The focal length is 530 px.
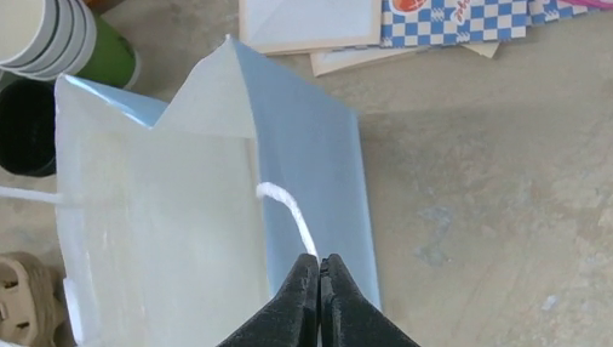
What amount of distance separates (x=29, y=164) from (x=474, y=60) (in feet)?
1.428

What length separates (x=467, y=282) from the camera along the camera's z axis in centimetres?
47.4

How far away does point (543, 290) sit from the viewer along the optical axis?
456mm

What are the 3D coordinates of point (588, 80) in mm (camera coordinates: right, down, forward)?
(250, -82, 463)

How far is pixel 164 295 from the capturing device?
245 millimetres

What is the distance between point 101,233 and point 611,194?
0.413 meters

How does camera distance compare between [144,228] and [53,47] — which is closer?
[144,228]

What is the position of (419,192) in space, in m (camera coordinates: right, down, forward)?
(0.107, 0.018, 0.495)

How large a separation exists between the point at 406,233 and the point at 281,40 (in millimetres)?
228

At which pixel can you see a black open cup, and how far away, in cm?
[22, 129], 52.1 cm

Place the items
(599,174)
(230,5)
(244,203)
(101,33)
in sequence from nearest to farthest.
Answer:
(244,203), (599,174), (101,33), (230,5)

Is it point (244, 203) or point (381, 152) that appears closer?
point (244, 203)

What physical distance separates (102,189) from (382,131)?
30.9 cm

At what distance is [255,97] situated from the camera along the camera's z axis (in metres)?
0.248

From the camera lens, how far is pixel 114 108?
0.256m

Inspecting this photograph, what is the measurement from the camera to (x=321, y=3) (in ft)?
1.719

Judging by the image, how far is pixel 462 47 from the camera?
1.630 ft

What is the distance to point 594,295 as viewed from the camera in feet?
1.455
